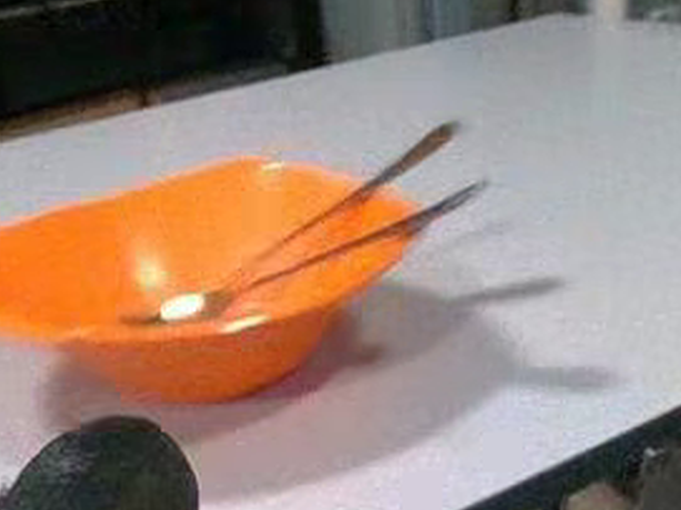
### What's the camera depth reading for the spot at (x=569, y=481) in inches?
Roughly 13.5 inches from the viewpoint.

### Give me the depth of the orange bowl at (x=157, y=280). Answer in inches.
About 19.0 inches from the camera.

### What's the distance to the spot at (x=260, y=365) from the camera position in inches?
Close to 15.6 inches.

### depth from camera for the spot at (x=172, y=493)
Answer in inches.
Roughly 3.7 inches.

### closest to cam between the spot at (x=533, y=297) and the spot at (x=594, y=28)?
The spot at (x=533, y=297) sits closer.

